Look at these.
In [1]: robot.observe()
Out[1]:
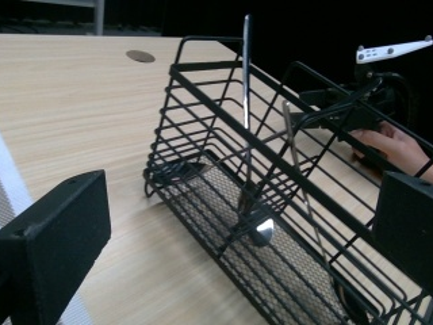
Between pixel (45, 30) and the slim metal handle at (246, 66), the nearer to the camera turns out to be the slim metal handle at (246, 66).
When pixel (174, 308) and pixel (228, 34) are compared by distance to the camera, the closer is pixel (174, 308).
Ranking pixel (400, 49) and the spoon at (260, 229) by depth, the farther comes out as pixel (400, 49).
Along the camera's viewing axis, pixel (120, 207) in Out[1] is twenty-six centimetres out.
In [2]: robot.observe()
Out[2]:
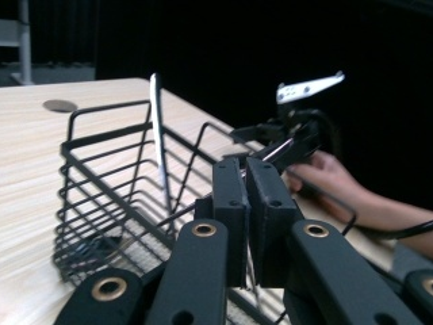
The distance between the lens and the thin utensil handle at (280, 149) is thirty-seven centimetres.
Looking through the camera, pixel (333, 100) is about one hundred twenty-two centimetres away.
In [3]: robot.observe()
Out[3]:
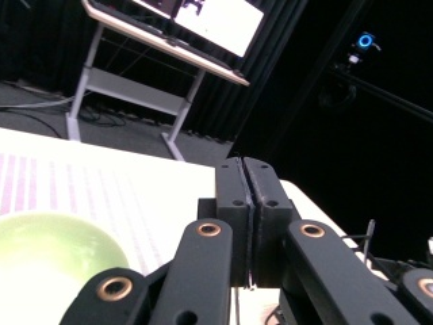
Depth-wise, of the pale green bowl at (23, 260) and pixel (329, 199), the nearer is the pale green bowl at (23, 260).
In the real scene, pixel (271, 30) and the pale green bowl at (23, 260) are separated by two hundred sixty-nine centimetres, point to point.
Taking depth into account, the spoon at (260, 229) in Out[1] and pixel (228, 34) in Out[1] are one hundred seventy-four centimetres apart.
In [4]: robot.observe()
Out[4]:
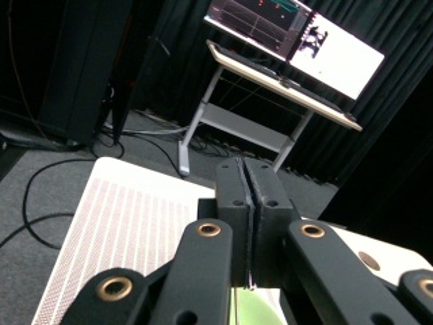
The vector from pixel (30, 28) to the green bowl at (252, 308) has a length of one hundred forty-four centimetres.
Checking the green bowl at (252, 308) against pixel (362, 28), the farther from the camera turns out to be pixel (362, 28).
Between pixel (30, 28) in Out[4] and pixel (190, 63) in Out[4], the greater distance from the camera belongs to pixel (190, 63) in Out[4].
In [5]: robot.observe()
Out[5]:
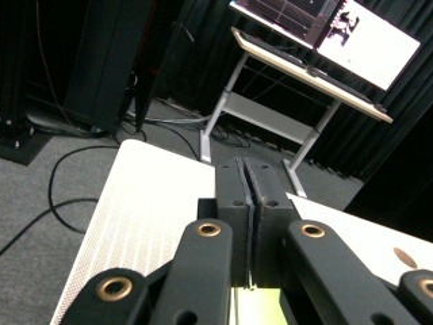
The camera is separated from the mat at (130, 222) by thirty-three centimetres.
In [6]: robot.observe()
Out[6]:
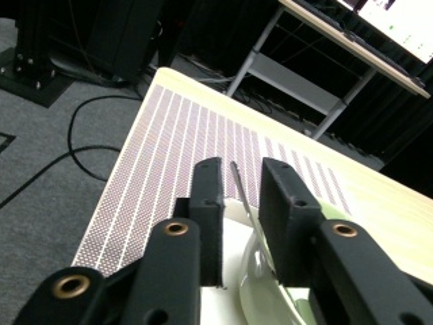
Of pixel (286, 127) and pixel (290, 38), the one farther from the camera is pixel (290, 38).
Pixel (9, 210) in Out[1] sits twenty-two centimetres from the camera.
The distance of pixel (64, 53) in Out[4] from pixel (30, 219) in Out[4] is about seventy-five centimetres.
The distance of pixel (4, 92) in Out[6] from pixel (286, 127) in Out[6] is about one hundred seventeen centimetres.
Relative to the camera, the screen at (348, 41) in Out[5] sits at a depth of one hundred eighty-seven centimetres.
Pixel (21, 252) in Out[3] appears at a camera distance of twenty-four centimetres.
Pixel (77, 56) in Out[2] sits two hundred thirty-nine centimetres from the camera.
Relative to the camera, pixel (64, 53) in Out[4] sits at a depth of one hundred thirty-two centimetres.
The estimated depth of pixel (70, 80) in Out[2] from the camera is two hundred twenty centimetres.
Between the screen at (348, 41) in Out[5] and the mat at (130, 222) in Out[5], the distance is one hundred ninety-nine centimetres.
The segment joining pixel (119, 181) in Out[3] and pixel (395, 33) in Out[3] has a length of one hundred sixty-three centimetres.
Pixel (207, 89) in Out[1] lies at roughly forty-nine centimetres from the camera.
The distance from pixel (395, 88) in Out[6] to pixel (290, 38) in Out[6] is ninety-seven centimetres.
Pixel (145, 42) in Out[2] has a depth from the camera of one hundred sixty-one centimetres.
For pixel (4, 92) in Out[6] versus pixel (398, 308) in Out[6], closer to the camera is pixel (398, 308) in Out[6].
